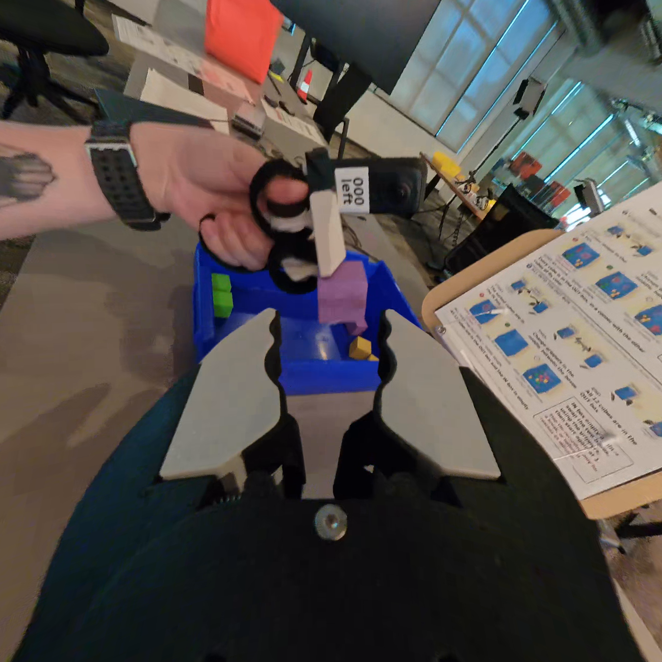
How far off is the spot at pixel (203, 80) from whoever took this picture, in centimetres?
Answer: Approximately 103.4 cm.
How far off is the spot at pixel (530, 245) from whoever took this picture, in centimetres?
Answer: Approximately 41.8 cm.
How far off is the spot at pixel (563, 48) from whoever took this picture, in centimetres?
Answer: Approximately 443.5 cm.
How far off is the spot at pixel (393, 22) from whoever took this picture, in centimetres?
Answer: Approximately 272.3 cm.
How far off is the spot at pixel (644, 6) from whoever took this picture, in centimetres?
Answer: Approximately 332.9 cm.
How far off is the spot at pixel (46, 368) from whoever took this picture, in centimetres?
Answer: Approximately 24.9 cm.
